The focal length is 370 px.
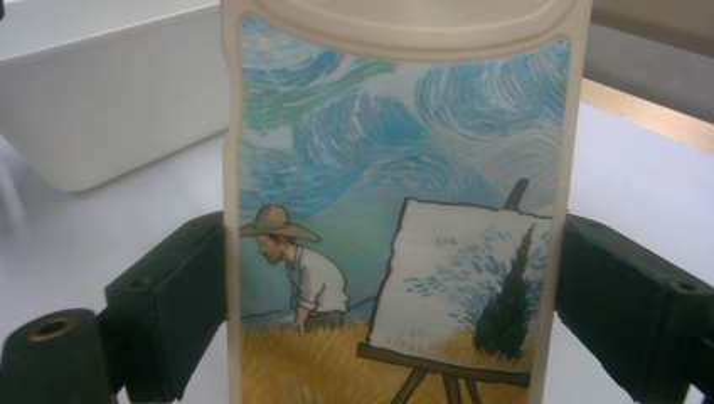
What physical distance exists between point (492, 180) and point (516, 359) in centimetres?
3.8

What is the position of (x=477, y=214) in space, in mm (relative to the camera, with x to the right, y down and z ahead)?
(23, 2, 70)

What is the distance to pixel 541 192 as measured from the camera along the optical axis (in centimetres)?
7.0

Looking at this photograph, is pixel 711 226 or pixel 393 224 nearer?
pixel 393 224

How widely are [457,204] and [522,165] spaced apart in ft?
0.047

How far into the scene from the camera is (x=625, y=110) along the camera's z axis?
359 mm

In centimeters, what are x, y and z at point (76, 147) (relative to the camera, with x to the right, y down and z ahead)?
(-17.2, -3.5, 22.3)

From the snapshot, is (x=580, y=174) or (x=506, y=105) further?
(x=580, y=174)

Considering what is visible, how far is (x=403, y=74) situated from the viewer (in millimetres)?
66

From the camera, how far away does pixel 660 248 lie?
21.9cm

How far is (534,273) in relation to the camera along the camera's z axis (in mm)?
73

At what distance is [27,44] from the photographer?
254 mm

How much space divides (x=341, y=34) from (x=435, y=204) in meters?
0.035

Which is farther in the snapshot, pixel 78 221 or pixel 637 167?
pixel 637 167

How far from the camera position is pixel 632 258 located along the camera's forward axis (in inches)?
2.61

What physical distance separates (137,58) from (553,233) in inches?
9.46

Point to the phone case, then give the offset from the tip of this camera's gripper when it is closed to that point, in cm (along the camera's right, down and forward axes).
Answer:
[396, 209], offset (-0.1, -0.7, -4.2)

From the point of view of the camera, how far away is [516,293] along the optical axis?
0.238 ft
